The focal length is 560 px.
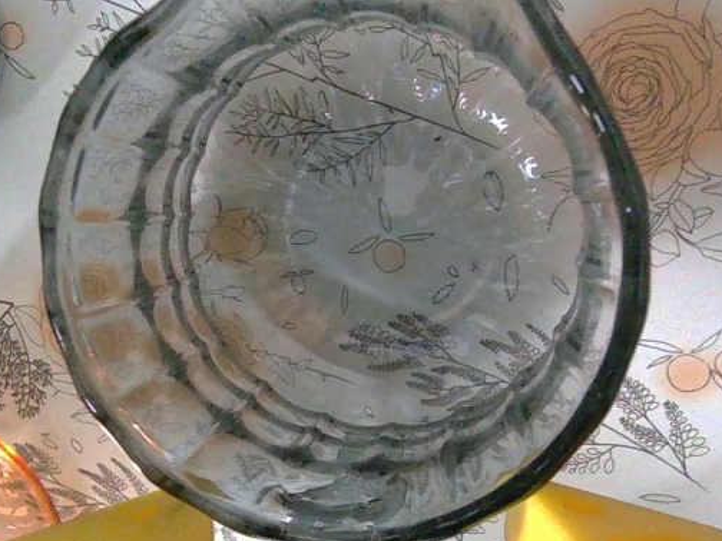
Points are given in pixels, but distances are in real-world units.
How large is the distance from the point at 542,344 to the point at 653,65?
3.10 inches

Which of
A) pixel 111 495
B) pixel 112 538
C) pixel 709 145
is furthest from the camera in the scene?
pixel 111 495

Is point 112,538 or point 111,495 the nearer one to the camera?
point 112,538

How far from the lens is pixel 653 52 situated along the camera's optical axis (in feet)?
0.48

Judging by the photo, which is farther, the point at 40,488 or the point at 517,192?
the point at 40,488

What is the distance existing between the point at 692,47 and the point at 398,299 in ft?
0.33

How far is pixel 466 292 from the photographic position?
0.16m

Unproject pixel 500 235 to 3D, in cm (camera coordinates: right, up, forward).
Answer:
(3.9, 1.0, 15.7)

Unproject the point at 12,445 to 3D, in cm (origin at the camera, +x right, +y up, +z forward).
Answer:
(-12.3, -6.2, 19.0)

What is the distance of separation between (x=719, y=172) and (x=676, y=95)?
0.02m

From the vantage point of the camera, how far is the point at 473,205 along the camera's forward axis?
157 millimetres

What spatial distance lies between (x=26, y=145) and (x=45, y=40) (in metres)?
0.03

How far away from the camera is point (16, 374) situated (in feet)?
0.61

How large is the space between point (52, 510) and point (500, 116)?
19.0 centimetres

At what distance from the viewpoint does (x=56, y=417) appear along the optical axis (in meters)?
0.19

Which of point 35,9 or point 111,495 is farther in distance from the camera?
point 111,495

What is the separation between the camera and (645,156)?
0.491ft

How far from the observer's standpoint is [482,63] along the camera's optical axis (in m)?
0.15

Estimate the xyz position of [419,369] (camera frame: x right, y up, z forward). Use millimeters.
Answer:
(17, -30, 166)

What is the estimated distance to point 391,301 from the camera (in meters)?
0.16

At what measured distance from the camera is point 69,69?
0.17m

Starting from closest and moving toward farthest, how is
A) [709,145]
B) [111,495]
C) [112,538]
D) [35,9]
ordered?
1. [112,538]
2. [709,145]
3. [35,9]
4. [111,495]

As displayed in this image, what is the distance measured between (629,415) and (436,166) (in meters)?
0.09
